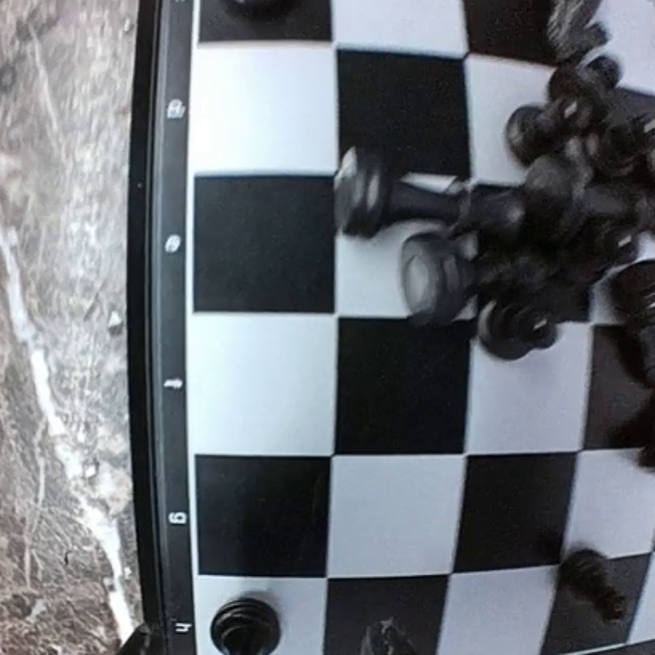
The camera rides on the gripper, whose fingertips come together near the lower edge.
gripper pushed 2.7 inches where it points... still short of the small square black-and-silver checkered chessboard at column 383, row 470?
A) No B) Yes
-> A
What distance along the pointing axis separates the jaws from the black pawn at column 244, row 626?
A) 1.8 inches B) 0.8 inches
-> B
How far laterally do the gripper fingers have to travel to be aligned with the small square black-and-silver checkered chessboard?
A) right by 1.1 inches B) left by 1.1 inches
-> A
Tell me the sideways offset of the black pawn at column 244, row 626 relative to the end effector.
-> Left by 0.2 inches.
